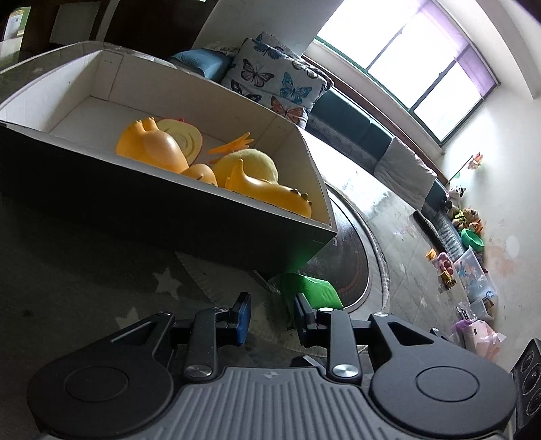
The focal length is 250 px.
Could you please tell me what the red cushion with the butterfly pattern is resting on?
The cushion with the butterfly pattern is mostly white rather than red, and it appears to be resting on a dark blue seat.

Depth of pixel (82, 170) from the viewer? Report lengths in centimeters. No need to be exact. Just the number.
11

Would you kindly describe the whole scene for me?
A black gripper reaches in from the bottom of the view over a dark surface, near a green object and an open box holding yellow and orange items that look like toy food. Behind the box are a dark blue seat with cushions and a bright window. Various colourful small items are gathered along the right side.

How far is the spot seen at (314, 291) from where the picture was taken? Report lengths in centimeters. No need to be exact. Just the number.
20

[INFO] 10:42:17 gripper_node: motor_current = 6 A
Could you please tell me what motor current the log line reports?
The log line reports a motor current of 6 A.

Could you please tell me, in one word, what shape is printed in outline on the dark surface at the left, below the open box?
Star

